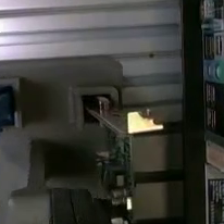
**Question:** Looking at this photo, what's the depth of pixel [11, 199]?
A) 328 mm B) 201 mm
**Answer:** B

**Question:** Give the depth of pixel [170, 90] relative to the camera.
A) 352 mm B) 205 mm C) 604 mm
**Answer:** A

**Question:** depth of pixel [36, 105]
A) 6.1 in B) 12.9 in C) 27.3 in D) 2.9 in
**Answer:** B

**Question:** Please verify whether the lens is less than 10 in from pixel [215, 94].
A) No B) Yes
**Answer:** A

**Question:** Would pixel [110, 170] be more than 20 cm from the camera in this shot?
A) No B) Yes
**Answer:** B

